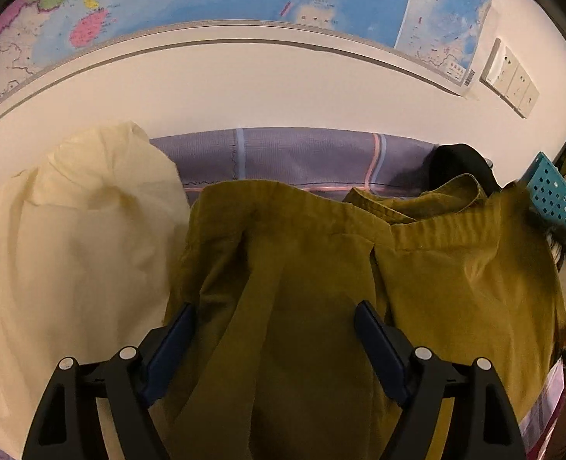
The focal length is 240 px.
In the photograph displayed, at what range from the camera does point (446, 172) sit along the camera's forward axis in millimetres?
281

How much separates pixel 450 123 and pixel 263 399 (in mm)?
395

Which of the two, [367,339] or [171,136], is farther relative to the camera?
[171,136]

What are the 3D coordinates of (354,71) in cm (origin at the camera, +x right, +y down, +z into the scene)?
(7.4, -15.6, 19.6)

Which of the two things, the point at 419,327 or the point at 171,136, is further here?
the point at 171,136

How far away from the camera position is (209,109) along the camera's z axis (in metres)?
0.192

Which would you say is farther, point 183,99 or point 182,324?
point 183,99

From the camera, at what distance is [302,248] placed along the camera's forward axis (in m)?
0.136

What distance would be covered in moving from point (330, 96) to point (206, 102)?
0.119 m

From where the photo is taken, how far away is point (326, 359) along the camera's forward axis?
10.1 centimetres

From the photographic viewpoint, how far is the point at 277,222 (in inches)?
5.43

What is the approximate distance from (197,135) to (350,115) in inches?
6.26

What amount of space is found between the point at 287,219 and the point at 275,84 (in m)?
0.136

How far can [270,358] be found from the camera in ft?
0.323

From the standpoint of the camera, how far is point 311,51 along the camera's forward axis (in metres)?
0.172

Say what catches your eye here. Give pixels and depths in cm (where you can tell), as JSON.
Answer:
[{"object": "cream-coloured garment", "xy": [60, 247]}, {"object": "mustard-yellow garment", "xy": [311, 305], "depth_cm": 11.8}, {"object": "turquoise perforated basket", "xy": [551, 192]}, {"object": "purple checked sheet", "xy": [292, 158], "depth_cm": 23.2}, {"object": "white socket panel", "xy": [509, 80]}, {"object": "black garment", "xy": [455, 162], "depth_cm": 26.8}]

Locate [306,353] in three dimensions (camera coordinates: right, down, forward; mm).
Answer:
(12, 57, 103)

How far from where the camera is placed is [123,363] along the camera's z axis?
0.059 metres
